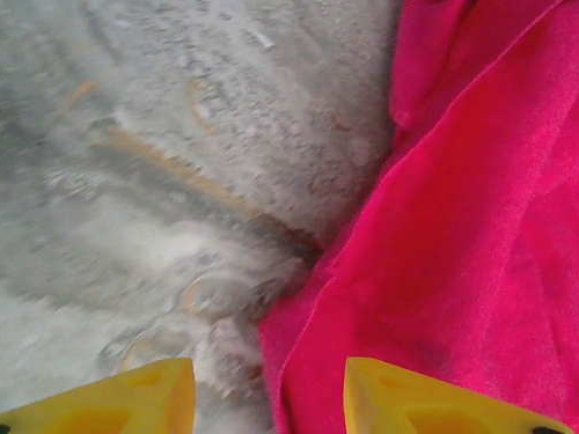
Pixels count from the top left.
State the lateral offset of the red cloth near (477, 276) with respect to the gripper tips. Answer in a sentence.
Lining my fingers up with the red cloth takes a sideways move of 6.6 cm right.

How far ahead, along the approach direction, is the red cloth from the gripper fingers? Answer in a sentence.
The red cloth lies ahead of the gripper tips, along the gripper axis, by 5.2 cm.

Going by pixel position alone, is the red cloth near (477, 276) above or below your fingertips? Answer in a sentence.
In the picture, the red cloth near (477, 276) is above the fingertips.

